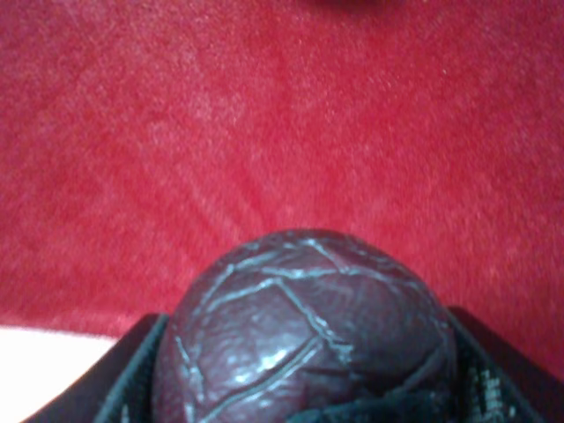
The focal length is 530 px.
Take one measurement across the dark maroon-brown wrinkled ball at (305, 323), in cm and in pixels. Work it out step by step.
Real span ≈ 5.1 cm
Edge pixels: (160, 346), (438, 303)
Span in the image = √((438 - 160)² + (346 - 303)²) = 281 px
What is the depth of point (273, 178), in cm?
23.7
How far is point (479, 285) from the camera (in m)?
0.244
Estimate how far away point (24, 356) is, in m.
0.251
